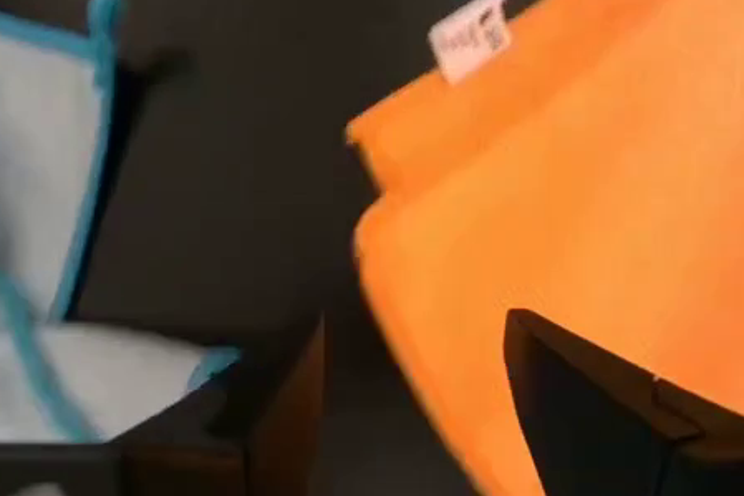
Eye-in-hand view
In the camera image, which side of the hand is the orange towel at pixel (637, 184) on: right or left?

right

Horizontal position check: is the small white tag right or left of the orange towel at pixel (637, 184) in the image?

left

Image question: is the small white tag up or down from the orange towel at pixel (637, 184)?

up

